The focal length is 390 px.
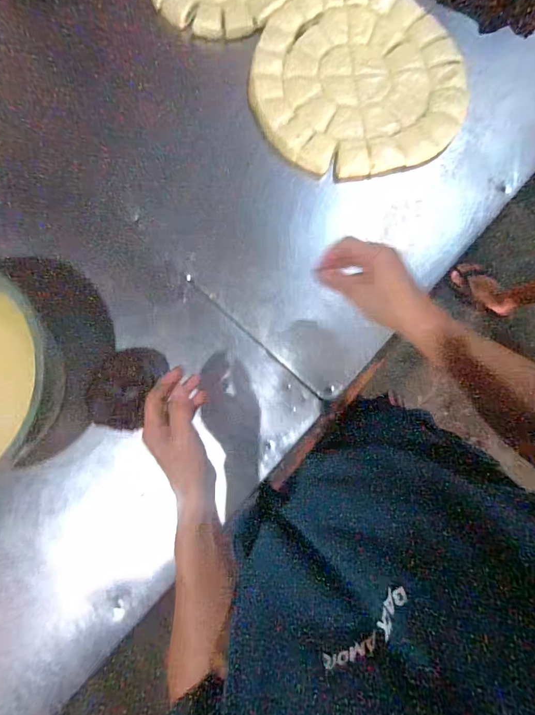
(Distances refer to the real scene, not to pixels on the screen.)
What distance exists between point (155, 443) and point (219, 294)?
9.89 inches

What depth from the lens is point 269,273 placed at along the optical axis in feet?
1.86

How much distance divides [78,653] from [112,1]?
997 mm

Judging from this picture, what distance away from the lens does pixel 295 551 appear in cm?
46.0

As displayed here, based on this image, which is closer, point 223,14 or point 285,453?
point 285,453

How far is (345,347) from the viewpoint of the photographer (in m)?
0.54

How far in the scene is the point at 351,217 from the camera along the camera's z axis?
22.36 inches

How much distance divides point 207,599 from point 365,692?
0.568ft

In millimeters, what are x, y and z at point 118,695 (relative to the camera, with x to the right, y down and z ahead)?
(-197, 445, 500)

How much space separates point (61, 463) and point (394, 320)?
18.75 inches

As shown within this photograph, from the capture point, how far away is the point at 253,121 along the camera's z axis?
1.929 ft

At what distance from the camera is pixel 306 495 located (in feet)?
1.64

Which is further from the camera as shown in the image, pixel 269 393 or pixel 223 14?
pixel 223 14

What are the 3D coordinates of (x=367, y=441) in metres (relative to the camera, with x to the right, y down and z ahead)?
(0.131, 0.110, 0.511)

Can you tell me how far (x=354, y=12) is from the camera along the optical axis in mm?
594

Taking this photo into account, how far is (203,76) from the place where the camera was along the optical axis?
60.2cm

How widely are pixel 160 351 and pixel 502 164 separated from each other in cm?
56.8

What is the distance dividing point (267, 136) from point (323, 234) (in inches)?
6.72

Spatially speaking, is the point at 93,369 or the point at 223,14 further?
the point at 223,14

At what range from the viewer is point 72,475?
1.744 feet

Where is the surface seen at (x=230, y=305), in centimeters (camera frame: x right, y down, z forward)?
(-5.4, -7.6, 56.2)
